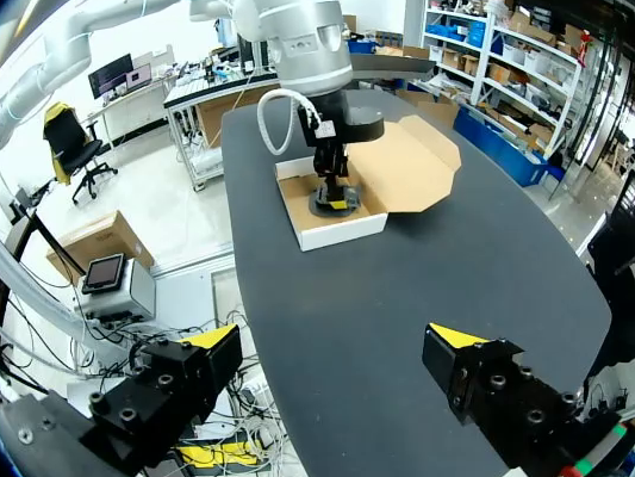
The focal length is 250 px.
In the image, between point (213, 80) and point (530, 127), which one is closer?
point (213, 80)

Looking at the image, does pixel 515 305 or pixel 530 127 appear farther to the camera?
pixel 530 127

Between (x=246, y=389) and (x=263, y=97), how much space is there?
3.272 feet

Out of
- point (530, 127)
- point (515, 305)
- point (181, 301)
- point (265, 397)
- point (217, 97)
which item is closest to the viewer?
point (515, 305)

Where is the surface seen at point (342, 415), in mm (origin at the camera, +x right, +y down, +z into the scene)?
(25, 202, 234)

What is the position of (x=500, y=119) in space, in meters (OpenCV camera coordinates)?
(1.998, -1.337, 1.996)

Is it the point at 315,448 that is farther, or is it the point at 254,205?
the point at 254,205

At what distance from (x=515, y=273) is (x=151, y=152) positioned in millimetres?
3122

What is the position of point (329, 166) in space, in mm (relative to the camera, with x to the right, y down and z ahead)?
(17, -107, 361)

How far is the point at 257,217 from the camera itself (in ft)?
1.450

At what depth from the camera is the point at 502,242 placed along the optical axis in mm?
387

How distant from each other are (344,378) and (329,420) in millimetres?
56

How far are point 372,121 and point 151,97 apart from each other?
351.1 centimetres

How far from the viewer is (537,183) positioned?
1.736m

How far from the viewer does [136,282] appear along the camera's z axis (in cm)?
90.2

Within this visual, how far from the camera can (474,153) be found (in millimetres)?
603

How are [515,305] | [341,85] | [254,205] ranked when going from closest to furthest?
[341,85] → [515,305] → [254,205]

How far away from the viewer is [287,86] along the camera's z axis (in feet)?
0.874

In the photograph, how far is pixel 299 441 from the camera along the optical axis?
0.704 ft

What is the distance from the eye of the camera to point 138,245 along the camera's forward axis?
1154 mm

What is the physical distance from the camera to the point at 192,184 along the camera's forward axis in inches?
65.22

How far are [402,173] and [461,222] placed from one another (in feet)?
0.502

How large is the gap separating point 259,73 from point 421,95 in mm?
1653
